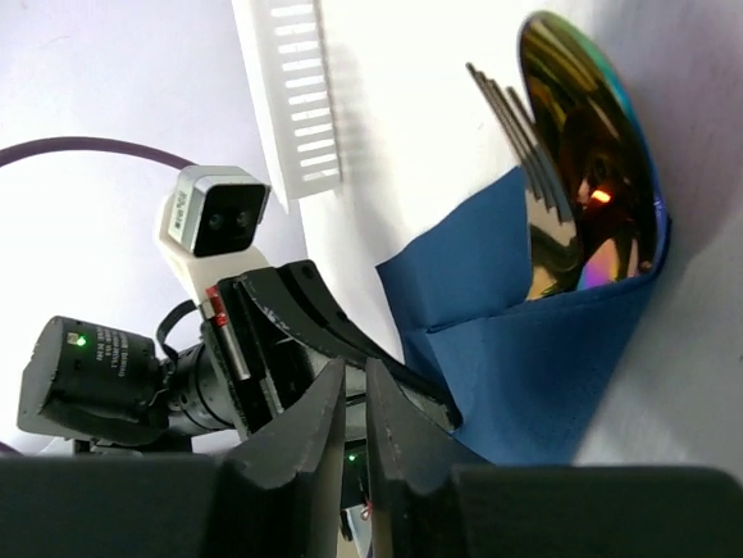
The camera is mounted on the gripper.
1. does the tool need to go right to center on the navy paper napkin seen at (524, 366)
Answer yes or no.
yes
